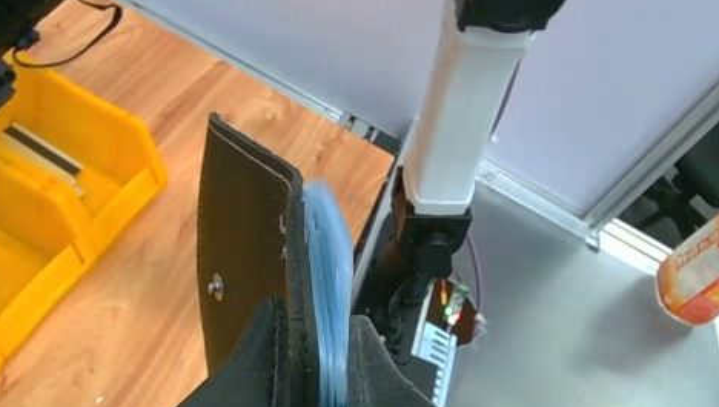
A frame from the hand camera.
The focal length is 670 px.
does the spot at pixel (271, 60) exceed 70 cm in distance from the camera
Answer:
Yep.
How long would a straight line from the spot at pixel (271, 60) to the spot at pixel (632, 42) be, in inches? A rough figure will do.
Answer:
Roughly 19 in in a straight line.
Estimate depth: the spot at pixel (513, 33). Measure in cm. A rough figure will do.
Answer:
Roughly 45 cm from the viewpoint.
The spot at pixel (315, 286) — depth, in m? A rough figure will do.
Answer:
Approximately 0.12 m.
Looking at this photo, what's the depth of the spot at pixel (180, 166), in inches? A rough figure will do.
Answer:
It's roughly 28 in from the lens.
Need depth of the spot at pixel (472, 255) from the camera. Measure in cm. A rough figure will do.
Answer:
Close to 82 cm.
